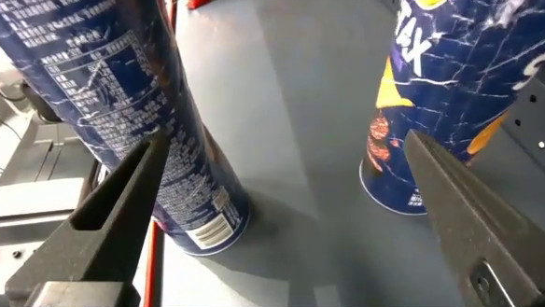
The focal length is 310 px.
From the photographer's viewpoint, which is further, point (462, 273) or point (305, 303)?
point (305, 303)

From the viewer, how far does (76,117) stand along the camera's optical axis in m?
0.119

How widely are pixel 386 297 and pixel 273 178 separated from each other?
0.388 ft

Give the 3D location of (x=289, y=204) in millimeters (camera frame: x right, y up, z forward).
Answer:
(13, -40, 242)

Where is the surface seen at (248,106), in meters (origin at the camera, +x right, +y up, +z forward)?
(-0.025, 0.049, 0.320)

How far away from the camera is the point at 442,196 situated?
9.8cm

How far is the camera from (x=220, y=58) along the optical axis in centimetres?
38.3

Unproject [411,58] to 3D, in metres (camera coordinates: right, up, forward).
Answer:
(0.063, 0.043, 0.141)

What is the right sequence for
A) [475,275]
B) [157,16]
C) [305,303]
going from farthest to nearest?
[305,303] → [157,16] → [475,275]

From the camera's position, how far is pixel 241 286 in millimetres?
206

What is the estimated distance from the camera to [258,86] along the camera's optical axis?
1.116 ft

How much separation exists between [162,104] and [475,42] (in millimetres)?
126

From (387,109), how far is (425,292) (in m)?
0.117

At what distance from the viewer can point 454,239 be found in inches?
3.61

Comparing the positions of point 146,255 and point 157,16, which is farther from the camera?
point 146,255

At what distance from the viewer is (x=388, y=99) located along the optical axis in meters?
0.170

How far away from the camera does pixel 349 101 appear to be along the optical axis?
1.015ft

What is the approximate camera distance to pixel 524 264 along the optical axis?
0.069m

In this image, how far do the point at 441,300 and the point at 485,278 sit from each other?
0.136 m

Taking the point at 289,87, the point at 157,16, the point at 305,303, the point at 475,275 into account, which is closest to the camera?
the point at 475,275

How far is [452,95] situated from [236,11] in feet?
1.297

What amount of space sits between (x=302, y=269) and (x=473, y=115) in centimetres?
13.8

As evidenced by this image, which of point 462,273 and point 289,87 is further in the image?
point 289,87
